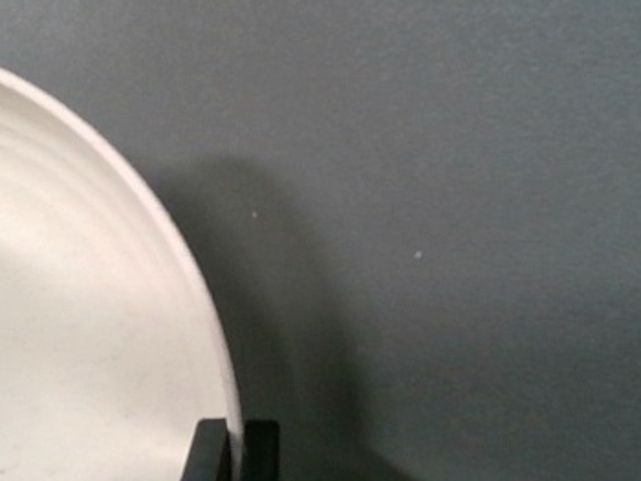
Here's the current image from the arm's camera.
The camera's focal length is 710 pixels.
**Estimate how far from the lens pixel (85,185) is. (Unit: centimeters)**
The camera is 18.0 cm from pixel (85,185).

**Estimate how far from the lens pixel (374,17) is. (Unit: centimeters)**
The camera is 15.5 cm from pixel (374,17).

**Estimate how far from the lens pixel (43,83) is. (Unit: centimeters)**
The camera is 25.1 cm from pixel (43,83).

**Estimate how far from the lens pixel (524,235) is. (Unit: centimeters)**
The camera is 13.7 cm from pixel (524,235).

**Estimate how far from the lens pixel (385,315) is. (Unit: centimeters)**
The camera is 15.9 cm from pixel (385,315).

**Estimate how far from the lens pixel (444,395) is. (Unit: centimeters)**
The camera is 15.1 cm from pixel (444,395).

